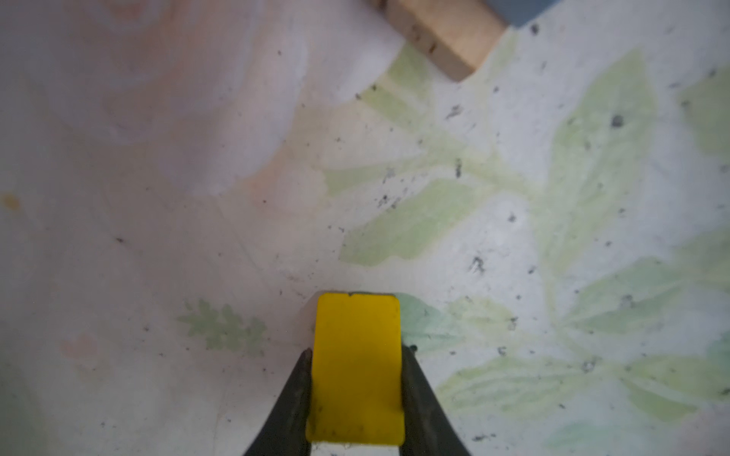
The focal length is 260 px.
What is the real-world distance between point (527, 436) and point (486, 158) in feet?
0.357

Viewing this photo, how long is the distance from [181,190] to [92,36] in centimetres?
4.5

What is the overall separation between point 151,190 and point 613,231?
148 mm

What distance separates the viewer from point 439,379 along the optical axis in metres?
0.099

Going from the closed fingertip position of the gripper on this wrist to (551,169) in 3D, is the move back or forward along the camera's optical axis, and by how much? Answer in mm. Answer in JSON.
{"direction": "back", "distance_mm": 19}

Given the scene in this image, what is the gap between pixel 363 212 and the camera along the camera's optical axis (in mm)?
82

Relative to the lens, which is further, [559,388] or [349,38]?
[559,388]

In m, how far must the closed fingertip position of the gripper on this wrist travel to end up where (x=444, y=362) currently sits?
0.034

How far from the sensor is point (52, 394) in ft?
0.381

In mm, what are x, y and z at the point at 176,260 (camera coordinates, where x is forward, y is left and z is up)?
(92, 64, -14)

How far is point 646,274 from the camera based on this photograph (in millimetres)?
82

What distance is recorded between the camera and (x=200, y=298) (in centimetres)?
9.6

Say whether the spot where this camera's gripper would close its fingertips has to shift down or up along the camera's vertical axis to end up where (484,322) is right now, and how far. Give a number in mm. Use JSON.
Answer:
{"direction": "up", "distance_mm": 17}

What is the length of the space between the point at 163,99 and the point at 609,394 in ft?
0.594

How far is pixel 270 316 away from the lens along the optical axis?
9.6 centimetres

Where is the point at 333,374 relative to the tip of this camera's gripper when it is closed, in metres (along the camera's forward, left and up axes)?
(-0.012, 0.007, 0.004)

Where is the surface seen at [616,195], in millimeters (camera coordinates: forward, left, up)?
(76, -77, 7)

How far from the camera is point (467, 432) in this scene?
106 mm

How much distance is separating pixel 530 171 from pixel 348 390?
0.083 metres

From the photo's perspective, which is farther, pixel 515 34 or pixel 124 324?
pixel 124 324

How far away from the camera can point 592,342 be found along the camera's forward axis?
0.297ft

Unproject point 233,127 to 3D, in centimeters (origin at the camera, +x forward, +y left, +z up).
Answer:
(7.8, 3.7, 2.6)

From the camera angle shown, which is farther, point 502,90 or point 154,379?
point 154,379

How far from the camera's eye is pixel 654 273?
8.2 centimetres
